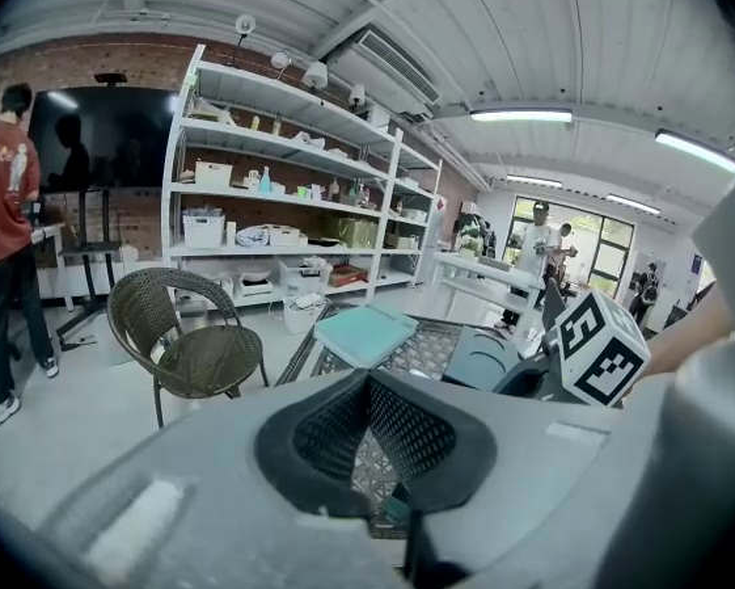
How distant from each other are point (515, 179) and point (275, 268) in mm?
4999

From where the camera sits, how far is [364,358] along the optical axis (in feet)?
1.257

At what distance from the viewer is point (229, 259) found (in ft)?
5.577

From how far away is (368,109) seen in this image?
1509 mm

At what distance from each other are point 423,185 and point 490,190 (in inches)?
120.97

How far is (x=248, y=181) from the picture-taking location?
3.787 feet

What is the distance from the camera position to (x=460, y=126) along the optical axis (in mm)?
2528

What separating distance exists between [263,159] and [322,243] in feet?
3.403

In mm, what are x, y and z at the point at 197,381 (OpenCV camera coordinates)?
(-567, 306, 523)

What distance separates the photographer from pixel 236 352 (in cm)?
68.4

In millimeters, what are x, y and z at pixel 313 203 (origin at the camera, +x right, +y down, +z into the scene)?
(-451, -752, 1514)

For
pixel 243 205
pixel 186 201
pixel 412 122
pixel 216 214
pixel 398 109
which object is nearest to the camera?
pixel 216 214

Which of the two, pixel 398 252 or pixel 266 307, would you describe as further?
pixel 398 252

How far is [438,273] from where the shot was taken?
1.554 meters

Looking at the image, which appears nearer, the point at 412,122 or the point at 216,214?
the point at 216,214

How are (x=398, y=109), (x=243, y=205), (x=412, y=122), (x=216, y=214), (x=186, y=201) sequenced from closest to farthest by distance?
(x=216, y=214) < (x=186, y=201) < (x=243, y=205) < (x=398, y=109) < (x=412, y=122)

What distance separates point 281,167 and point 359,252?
1220 mm

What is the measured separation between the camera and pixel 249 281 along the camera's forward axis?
1.540m

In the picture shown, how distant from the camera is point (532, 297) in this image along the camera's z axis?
41.62 inches

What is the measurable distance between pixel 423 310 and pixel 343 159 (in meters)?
1.875

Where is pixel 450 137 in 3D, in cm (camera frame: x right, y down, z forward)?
(164.8, -304.8, 302.1)

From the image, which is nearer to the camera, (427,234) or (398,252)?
(398,252)

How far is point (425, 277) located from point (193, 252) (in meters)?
3.126
